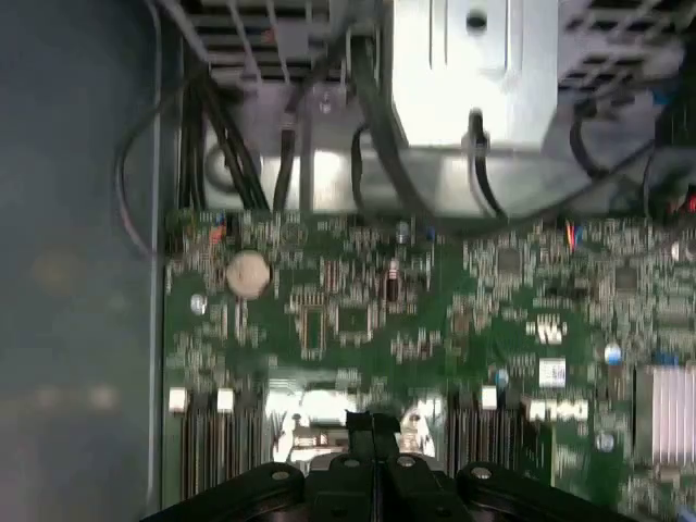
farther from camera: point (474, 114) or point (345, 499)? Point (474, 114).
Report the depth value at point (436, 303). 208 millimetres.
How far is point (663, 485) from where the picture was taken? 210 millimetres.
